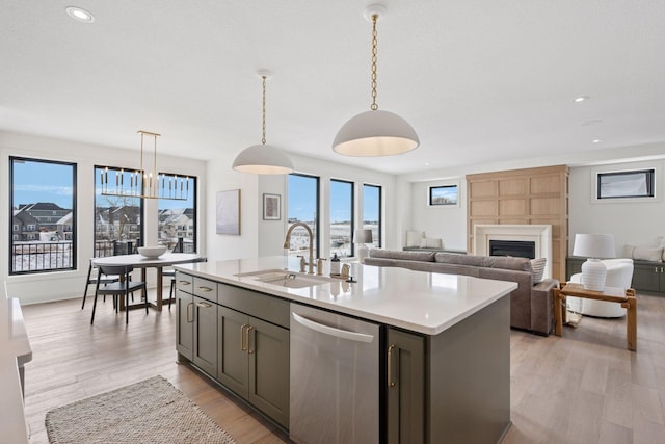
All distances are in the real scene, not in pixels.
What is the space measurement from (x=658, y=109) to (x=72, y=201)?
8.08 metres

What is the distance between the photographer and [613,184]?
20.6ft

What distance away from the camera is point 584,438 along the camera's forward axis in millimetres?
1966

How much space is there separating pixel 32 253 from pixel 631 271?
27.9 ft

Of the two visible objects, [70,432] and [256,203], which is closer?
[70,432]

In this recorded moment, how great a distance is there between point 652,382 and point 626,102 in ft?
9.17

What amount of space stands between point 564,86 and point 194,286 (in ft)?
12.5

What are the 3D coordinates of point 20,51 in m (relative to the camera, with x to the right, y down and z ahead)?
(-2.34, -1.28, 2.47)

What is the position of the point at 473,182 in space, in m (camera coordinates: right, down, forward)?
(3.18, -0.89, 7.44)

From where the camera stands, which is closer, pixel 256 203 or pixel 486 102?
pixel 486 102

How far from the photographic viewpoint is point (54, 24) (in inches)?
84.9

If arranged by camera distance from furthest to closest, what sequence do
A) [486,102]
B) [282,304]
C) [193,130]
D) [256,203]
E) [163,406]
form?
[256,203]
[193,130]
[486,102]
[163,406]
[282,304]

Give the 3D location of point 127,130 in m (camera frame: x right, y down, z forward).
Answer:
(-2.83, -1.26, 4.54)

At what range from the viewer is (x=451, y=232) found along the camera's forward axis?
27.3 feet

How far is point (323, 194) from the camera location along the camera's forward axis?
6887 mm

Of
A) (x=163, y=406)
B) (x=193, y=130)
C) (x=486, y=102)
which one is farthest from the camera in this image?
(x=193, y=130)

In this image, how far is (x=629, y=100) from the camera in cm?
349

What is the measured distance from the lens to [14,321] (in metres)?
1.26

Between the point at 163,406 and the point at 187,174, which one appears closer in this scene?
the point at 163,406

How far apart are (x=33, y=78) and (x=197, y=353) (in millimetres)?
2811

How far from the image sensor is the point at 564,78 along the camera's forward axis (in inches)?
117

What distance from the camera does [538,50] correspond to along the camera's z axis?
2.49 m

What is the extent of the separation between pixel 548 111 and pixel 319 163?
4019mm
